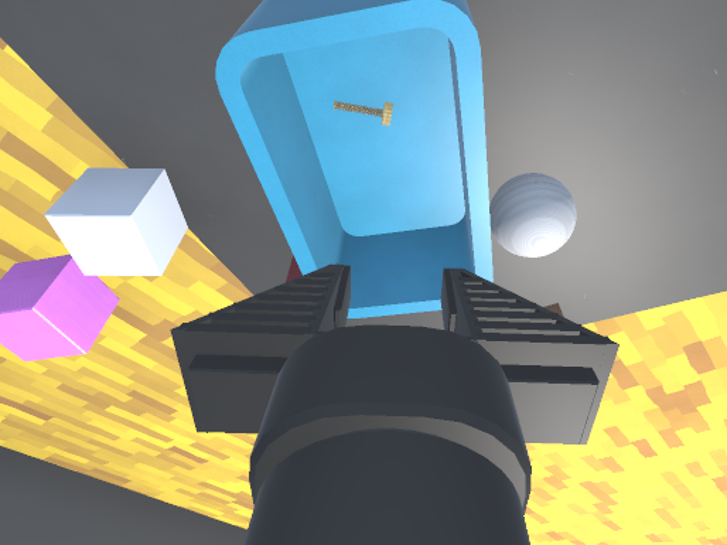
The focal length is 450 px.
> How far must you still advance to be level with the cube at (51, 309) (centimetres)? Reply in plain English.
Measured along the approach axis, the fingertips are short of the cube at (51, 309) by 5.5 centimetres.
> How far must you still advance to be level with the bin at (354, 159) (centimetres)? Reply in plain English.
Measured along the approach axis, the fingertips are short of the bin at (354, 159) by 6.7 centimetres.
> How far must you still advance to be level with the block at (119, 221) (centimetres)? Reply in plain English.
Measured along the approach axis, the fingertips are short of the block at (119, 221) by 3.6 centimetres.
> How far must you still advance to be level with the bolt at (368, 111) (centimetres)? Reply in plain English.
Measured along the approach axis, the fingertips are short of the bolt at (368, 111) by 5.5 centimetres.
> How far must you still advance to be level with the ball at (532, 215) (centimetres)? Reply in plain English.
Measured along the approach axis, the fingertips are short of the ball at (532, 215) by 3.8 centimetres.
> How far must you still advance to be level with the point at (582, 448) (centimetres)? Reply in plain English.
Measured along the approach axis, the fingertips are short of the point at (582, 448) by 14.8 centimetres.
